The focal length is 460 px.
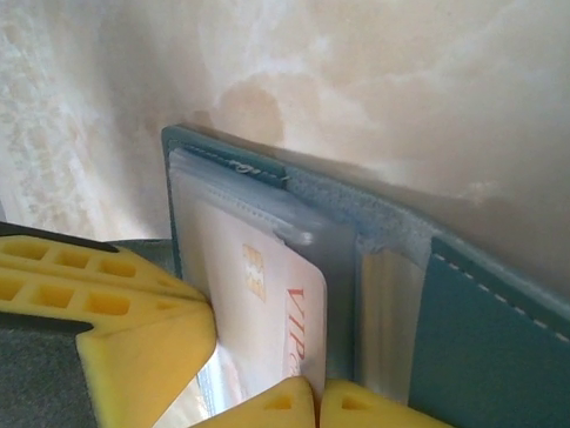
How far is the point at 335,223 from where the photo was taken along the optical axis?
3.40 inches

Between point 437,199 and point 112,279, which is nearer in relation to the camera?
point 437,199

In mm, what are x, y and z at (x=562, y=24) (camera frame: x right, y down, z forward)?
(33, -23, 53)

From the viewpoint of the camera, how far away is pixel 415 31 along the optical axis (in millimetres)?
69

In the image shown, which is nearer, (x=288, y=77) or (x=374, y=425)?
(x=374, y=425)

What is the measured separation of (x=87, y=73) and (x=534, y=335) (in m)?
0.187

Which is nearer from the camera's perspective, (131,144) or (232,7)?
(232,7)

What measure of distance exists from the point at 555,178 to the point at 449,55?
2.3 centimetres

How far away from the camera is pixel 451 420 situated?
0.073 metres

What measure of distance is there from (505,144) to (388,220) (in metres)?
0.025

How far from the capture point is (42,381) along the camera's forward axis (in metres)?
0.098

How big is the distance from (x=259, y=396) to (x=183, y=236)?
0.068 meters

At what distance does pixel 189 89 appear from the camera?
12.9cm

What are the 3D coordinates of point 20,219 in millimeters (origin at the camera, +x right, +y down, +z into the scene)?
(-261, 6, 473)

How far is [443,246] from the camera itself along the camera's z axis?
7.1 centimetres

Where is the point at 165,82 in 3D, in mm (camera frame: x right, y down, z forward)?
(-35, -38, 139)

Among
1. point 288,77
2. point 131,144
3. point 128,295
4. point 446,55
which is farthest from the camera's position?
point 131,144

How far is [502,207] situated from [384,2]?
0.119 feet

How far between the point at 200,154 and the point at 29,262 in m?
0.052

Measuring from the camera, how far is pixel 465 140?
0.067 meters

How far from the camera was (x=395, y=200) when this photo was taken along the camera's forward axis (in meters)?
0.081

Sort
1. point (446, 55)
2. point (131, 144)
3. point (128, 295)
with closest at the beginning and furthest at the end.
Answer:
point (446, 55) → point (128, 295) → point (131, 144)

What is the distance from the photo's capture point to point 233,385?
0.433 ft
